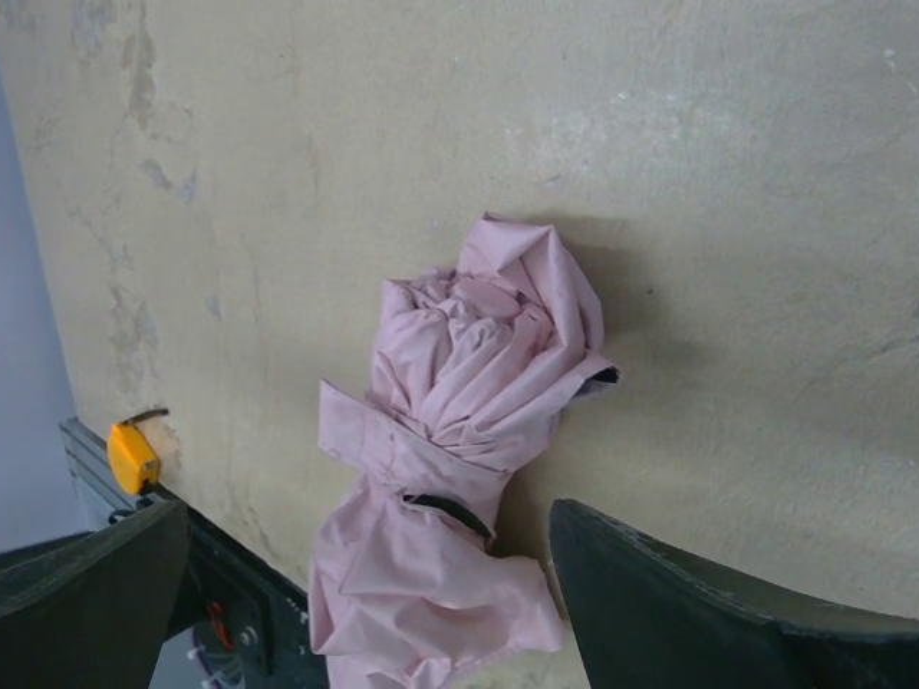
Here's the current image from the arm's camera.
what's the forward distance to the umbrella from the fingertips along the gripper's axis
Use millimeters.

11 mm

